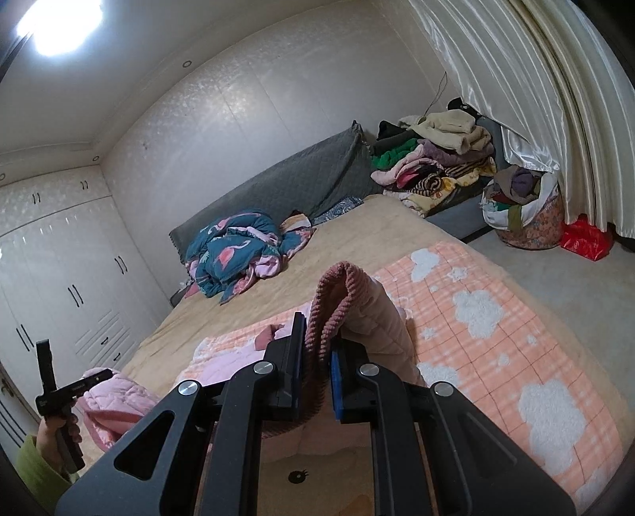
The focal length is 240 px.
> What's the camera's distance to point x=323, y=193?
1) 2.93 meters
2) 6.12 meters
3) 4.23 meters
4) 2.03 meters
4
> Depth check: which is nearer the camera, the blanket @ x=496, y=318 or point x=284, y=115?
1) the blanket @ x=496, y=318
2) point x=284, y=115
1
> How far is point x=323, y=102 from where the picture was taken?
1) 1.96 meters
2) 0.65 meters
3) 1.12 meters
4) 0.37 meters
1
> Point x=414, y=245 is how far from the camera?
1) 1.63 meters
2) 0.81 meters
2
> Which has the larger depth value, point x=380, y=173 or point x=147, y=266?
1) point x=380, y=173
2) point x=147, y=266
2
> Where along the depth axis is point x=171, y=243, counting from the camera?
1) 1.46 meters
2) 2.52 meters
2
